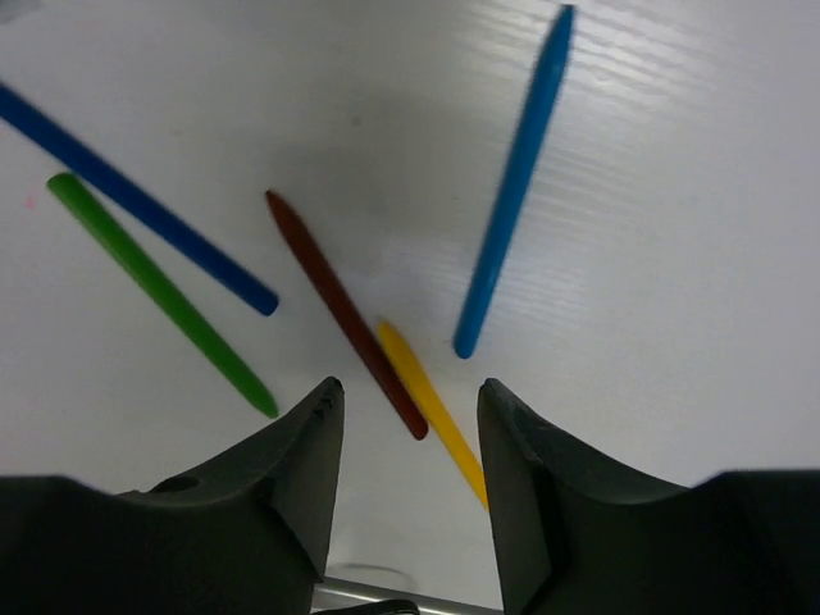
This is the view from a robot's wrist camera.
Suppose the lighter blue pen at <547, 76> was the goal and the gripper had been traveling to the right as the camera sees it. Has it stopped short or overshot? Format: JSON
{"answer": "stopped short"}
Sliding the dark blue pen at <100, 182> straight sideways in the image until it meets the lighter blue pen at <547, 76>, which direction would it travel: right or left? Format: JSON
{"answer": "right"}
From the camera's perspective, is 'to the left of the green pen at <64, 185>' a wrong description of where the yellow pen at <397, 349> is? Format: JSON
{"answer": "yes"}
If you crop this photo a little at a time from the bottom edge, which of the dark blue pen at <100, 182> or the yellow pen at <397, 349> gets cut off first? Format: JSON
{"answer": "the yellow pen"}
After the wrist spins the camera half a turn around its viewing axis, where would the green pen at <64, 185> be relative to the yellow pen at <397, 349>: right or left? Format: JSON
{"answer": "right"}
